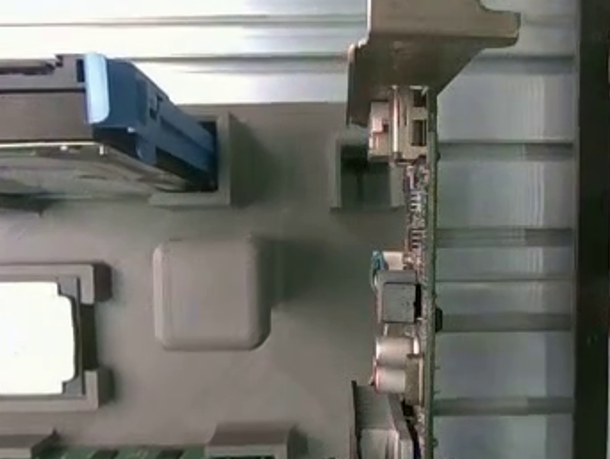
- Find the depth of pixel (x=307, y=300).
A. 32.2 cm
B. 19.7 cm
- A
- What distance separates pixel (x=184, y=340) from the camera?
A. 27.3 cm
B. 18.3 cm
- B
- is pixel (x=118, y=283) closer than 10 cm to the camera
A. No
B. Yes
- A
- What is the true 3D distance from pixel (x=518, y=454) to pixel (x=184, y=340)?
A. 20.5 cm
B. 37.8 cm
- A
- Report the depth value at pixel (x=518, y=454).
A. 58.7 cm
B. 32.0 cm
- B
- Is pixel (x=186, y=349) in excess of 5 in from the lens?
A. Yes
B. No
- A
